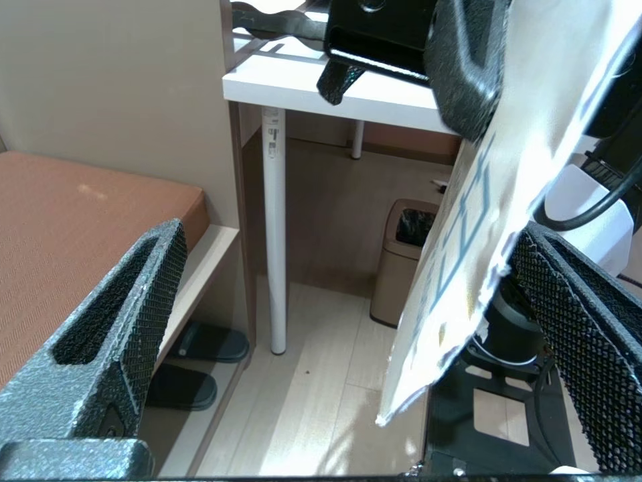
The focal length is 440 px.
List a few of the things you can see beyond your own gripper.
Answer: Table, bin, cushion, slippers, floor
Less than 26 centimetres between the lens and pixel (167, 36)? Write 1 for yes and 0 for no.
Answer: 0
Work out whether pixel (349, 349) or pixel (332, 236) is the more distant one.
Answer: Pixel (332, 236)
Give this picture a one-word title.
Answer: Underneath
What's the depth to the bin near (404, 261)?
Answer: Approximately 102.7 centimetres
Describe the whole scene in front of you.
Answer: I'm looking down at a room with a pale wood-look floor, where a white table stands beside a partition and a brownish bin sits underneath it. On the left is a brown cushioned seat with a pair of dark slippers below it. My dark textured gripper fingers frame the view, and a pale sheet with blue markings hangs in the foreground on the right.
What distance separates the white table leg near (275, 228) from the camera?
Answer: Approximately 84.6 centimetres
